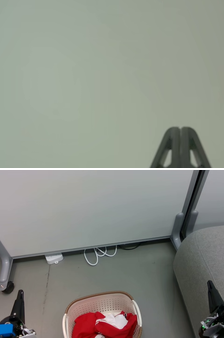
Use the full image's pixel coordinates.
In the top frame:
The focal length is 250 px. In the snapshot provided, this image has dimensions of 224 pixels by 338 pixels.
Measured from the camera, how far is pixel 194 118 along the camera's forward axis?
2.210 ft

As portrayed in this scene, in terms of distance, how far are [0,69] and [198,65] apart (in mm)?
520

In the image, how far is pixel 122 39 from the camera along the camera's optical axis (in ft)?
2.18

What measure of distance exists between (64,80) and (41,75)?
0.204ft

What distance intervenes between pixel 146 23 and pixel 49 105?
1.164 feet

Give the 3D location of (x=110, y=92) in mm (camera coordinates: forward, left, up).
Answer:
(715, 3, -23)

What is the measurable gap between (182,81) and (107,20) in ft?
0.78

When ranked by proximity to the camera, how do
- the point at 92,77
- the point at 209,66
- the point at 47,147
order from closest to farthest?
the point at 209,66, the point at 92,77, the point at 47,147

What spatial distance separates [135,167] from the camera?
0.77 meters

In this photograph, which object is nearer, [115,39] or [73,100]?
[115,39]

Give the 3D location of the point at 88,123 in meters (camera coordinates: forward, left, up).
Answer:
(0.759, 0.068, -0.115)

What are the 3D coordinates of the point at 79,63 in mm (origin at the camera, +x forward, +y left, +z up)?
(713, 80, 50)

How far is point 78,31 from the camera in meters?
0.69

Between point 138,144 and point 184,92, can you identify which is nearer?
point 184,92

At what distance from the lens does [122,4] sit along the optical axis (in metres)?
0.64

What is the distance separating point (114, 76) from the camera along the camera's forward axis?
0.70 metres

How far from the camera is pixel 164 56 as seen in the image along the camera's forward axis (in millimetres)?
648

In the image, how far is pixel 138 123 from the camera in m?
0.72

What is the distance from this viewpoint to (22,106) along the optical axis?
0.79m

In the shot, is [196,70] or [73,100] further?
[73,100]

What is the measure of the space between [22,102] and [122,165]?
0.33 m

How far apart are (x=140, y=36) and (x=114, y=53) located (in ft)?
0.27

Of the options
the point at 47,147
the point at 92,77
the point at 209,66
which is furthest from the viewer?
the point at 47,147
